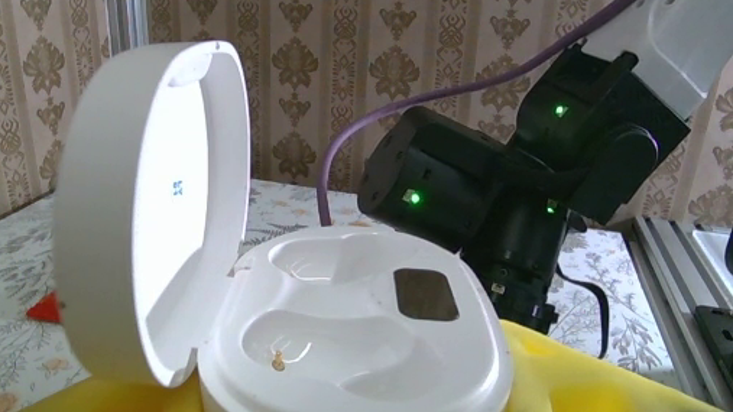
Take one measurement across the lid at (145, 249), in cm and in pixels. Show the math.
True size: about 4.3 cm
Opposite edges: (133, 380), (166, 45)
Apparent size = sqrt((166 - 133)^2 + (380 - 45)^2) = 337 px
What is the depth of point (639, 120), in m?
0.30
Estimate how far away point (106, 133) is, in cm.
6.4
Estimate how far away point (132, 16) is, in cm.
80.5
